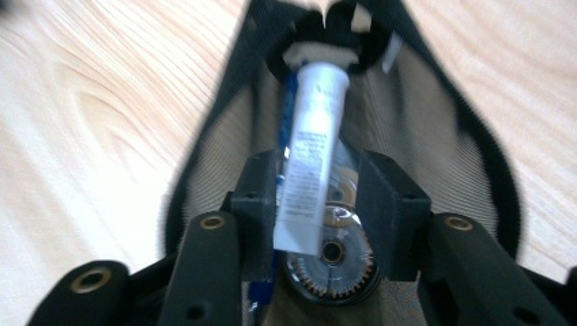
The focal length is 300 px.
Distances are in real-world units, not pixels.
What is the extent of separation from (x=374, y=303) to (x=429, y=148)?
0.087 meters

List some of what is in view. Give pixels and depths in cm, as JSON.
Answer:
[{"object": "round geared disc", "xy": [340, 265], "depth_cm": 13.6}, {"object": "white tube", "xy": [309, 155], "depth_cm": 13.0}, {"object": "open black pouch", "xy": [437, 122], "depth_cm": 16.8}]

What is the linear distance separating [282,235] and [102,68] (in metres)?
0.167

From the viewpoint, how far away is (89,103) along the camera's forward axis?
18.6 centimetres

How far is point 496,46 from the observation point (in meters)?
0.179

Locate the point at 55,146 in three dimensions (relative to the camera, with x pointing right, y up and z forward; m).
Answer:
(-0.143, 0.010, 0.180)

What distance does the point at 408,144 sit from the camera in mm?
166

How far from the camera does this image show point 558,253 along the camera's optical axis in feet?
0.480

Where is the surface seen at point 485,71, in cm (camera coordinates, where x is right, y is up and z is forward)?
(11.8, 5.5, 17.5)

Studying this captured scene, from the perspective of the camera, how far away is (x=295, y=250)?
0.120 metres

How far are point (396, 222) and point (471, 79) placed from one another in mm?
145

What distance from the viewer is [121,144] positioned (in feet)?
0.582

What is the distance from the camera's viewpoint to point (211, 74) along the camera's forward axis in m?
0.186

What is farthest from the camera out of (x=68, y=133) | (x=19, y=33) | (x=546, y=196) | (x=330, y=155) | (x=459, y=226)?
(x=19, y=33)

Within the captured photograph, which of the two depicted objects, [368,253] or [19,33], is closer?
[368,253]

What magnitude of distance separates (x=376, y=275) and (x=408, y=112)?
9.3 centimetres

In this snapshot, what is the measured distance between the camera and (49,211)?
169mm

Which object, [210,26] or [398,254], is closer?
[398,254]
